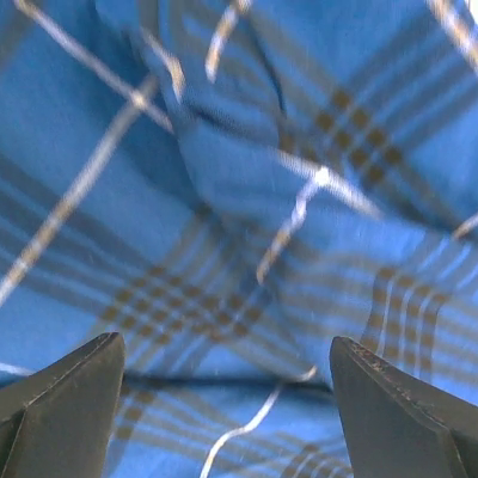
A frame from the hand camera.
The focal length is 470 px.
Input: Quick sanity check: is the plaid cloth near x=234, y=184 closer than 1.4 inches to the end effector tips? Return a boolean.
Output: false
